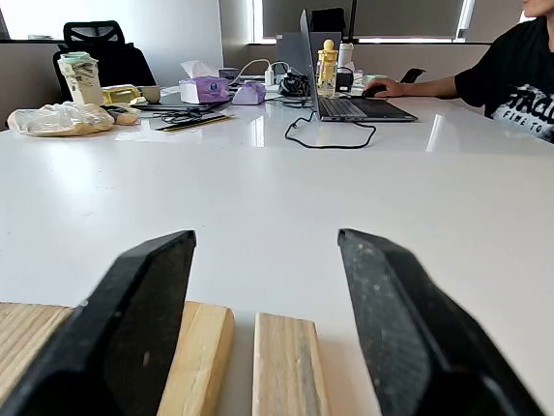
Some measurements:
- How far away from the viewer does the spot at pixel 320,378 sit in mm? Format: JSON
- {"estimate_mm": 124}
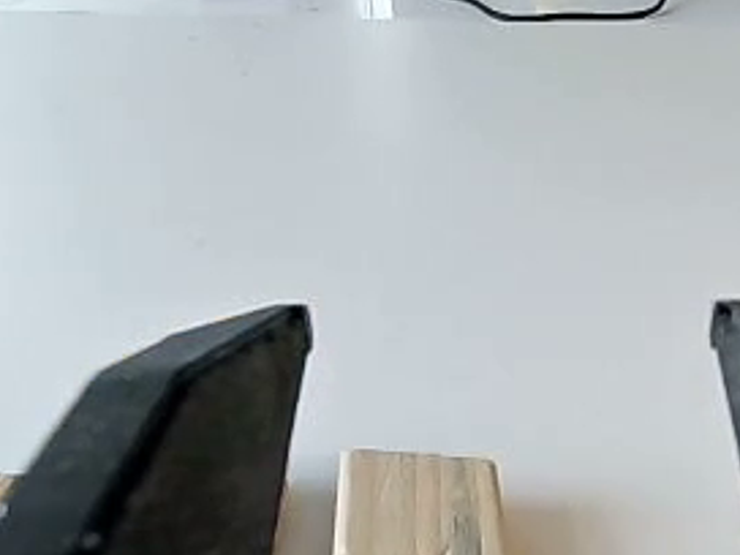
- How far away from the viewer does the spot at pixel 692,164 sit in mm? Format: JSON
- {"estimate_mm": 304}
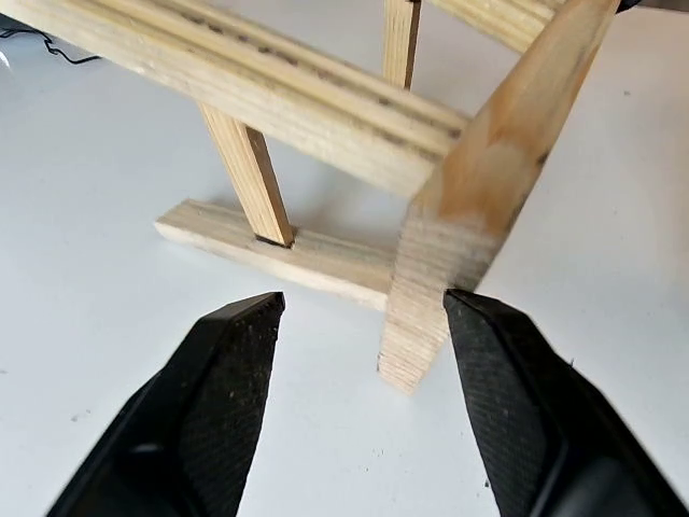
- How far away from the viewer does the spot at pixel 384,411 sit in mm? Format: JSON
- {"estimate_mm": 172}
